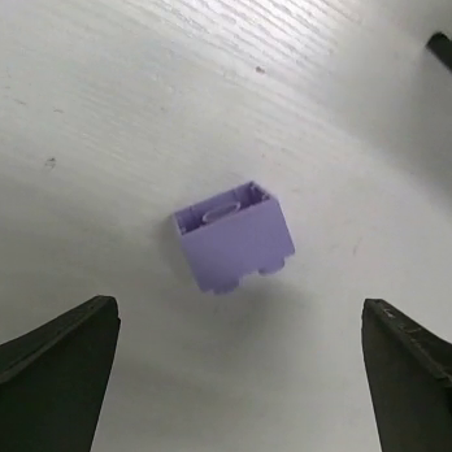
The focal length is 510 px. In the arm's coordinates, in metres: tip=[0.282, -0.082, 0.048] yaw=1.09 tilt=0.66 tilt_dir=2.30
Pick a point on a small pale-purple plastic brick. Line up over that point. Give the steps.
Small pale-purple plastic brick: pixel (234, 237)
Where the gripper would land: (229, 296)
Offset right in the picture: about 0.001 m
Offset up in the picture: about 0.019 m
Picture right, in the arm's axes = (cos(yaw), sin(yaw)) = (cos(1.09), sin(1.09)) = (0.462, 0.887)
Picture up, in the arm's axes = (-sin(yaw), cos(yaw)) = (-0.887, 0.462)
Move = offset right * picture right + offset up * picture up = 0.001 * (0.462, 0.887) + 0.019 * (-0.887, 0.462) = (-0.016, 0.010) m
Goal = tip + move = (0.282, -0.082) + (-0.016, 0.010) = (0.266, -0.072) m
Distance to move = sqrt((-0.016)^2 + 0.010^2) = 0.019 m
Lined up to begin with (within 0.02 m)? 0.019 < 0.02, so yes
